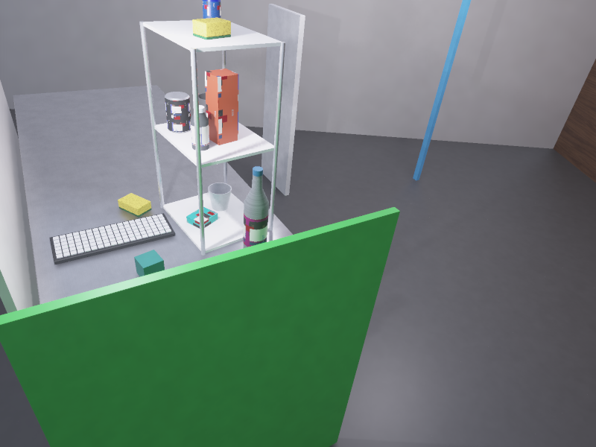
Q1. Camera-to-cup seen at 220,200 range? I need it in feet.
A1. 4.9 feet

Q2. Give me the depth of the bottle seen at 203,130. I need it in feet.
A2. 3.9 feet

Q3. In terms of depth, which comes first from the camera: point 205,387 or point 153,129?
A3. point 205,387

